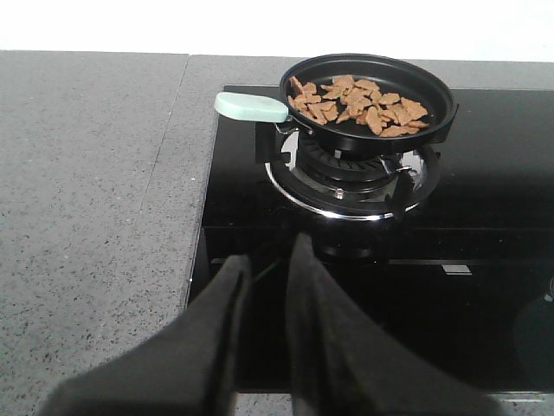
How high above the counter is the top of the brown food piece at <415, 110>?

Roughly 7.4 cm.

